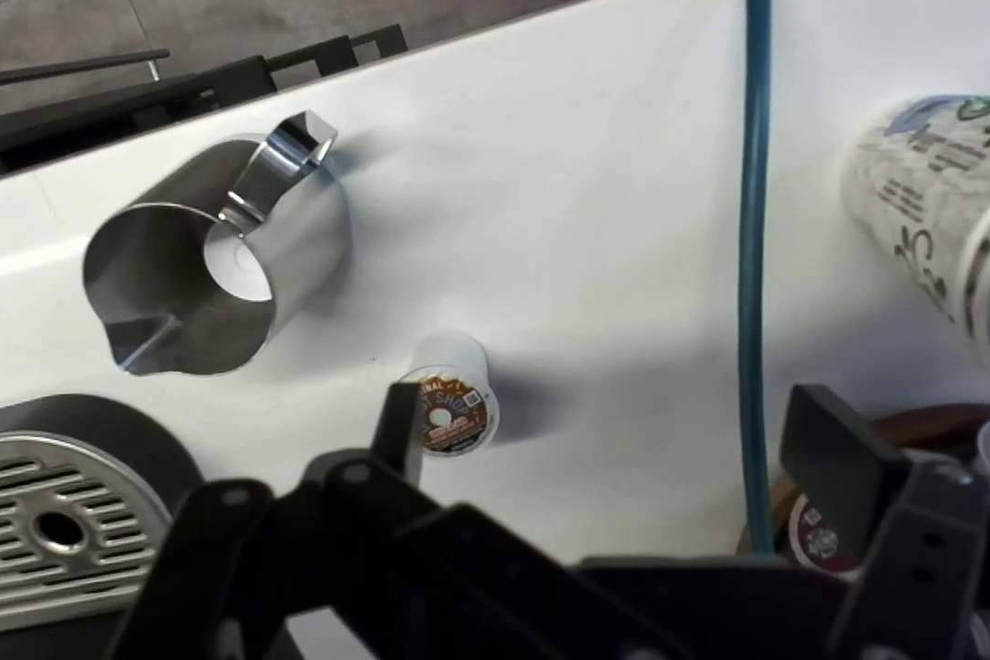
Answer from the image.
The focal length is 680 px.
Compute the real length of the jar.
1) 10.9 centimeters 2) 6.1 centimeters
1) 10.9 centimeters
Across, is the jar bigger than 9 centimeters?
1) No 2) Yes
1) No
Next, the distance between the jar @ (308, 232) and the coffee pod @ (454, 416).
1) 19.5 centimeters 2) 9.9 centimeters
2) 9.9 centimeters
